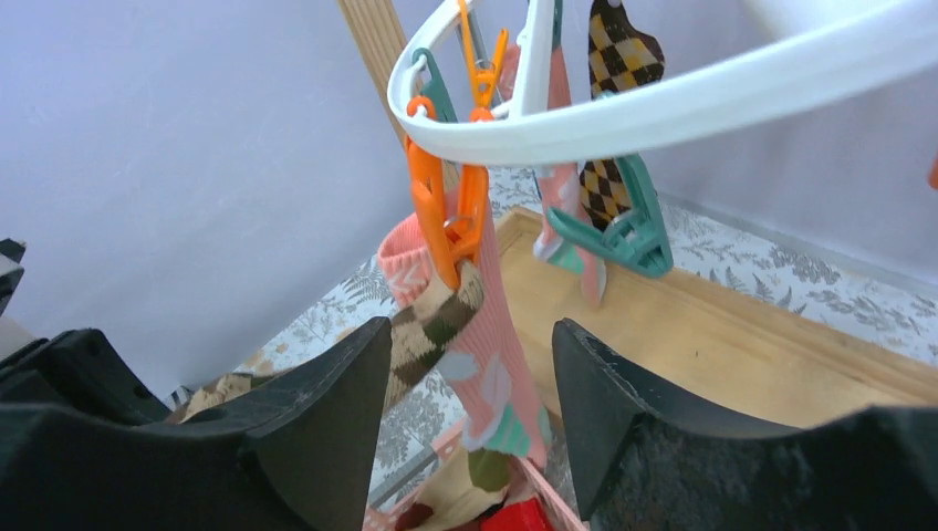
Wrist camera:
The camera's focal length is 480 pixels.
1. Lateral avoidance of the basket near <555, 503>: which direction should the gripper move?
A. right B. left
B
2. Work out the camera-relative left/right, up/down and forward/back move that takes the basket near <555, 503> to the spot where the pink sock near <483, 367> is.
A. 2.6 in left, then 5.5 in down, then 3.6 in back B. 2.6 in right, then 5.5 in up, then 3.6 in back C. 2.6 in right, then 5.5 in down, then 3.6 in back D. 2.6 in left, then 5.5 in up, then 3.6 in back
D
